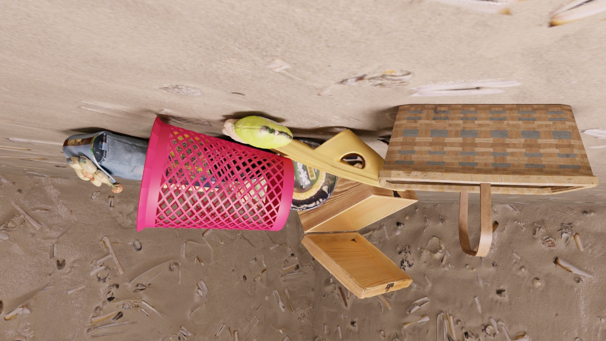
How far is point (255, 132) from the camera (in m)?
0.65
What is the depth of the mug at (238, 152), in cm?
83.6
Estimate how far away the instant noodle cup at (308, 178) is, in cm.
86.8
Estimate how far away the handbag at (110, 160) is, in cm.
89.4
